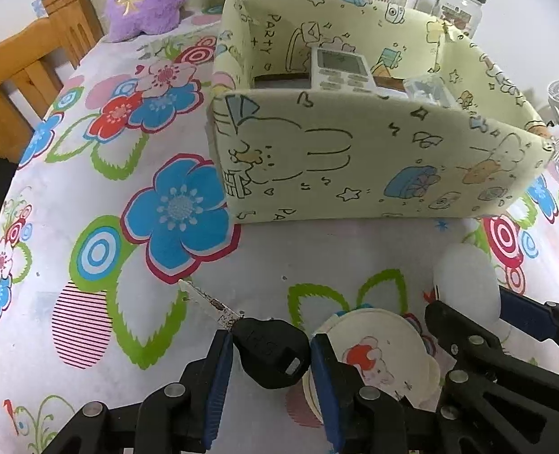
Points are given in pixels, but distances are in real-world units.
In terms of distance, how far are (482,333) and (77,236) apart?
253mm

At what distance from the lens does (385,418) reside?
58 millimetres

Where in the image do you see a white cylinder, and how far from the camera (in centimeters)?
[465, 281], 12.1 centimeters

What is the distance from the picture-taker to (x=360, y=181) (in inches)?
5.18

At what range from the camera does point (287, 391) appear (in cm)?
13.1

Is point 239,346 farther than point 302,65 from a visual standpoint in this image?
No

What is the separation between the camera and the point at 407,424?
0.193 feet

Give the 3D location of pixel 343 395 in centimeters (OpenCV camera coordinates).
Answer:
(2.0, 5.0, 7.1)

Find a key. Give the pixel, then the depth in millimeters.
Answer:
(273, 351), 113 millimeters

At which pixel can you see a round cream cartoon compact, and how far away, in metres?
(383,353), 0.133 metres

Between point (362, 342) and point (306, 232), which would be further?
point (306, 232)

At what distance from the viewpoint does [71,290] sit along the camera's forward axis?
0.148 meters

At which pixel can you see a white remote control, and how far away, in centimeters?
(340, 70), 16.9 centimeters

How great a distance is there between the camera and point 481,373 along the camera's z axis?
7.3 centimetres

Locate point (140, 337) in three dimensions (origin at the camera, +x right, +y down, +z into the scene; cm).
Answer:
(-8.3, 6.3, 13.9)

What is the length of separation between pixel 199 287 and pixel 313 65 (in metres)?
0.166

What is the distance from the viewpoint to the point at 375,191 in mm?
140

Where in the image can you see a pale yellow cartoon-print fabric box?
(356,164)

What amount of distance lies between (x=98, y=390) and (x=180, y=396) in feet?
0.362

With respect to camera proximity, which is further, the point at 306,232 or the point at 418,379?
the point at 306,232

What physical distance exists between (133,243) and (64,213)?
81 mm

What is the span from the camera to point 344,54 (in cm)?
18.8

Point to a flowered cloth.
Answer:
(175, 214)
